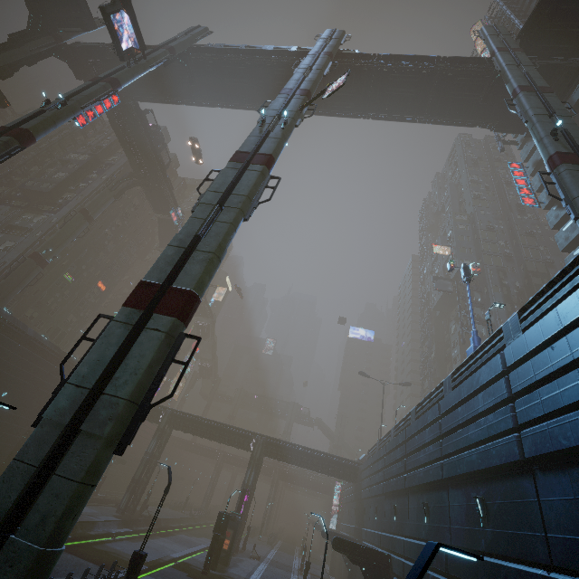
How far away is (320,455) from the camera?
36.3 metres

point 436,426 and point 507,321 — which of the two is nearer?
point 507,321

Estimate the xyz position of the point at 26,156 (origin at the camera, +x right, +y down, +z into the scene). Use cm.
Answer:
(-5067, -2555, 5581)

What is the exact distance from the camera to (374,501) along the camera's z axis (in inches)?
1021

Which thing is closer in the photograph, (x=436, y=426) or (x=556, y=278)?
(x=556, y=278)

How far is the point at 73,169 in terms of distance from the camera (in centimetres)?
4931

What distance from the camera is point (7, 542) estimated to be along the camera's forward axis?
577 cm

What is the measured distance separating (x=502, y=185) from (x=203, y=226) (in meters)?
67.0

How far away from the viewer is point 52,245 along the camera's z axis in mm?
37719

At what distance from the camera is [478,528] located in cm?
1022

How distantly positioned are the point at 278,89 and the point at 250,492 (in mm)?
46854

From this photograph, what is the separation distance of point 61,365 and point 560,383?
13766 millimetres

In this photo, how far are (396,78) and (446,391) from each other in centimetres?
2965

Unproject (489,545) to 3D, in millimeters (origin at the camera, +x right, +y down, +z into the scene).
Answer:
(6533, 8361, 9438)

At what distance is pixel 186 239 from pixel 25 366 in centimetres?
3564

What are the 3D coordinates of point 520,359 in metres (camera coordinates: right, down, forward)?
(7.49, 2.27, 9.38)

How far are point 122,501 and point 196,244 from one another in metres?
39.5

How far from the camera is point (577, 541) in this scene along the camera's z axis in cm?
653

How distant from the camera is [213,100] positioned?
1383 inches

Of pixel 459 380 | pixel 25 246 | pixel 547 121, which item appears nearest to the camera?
pixel 459 380

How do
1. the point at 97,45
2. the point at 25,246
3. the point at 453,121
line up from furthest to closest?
the point at 25,246 → the point at 97,45 → the point at 453,121

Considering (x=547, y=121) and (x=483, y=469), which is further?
(x=547, y=121)

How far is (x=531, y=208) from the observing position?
2168 inches
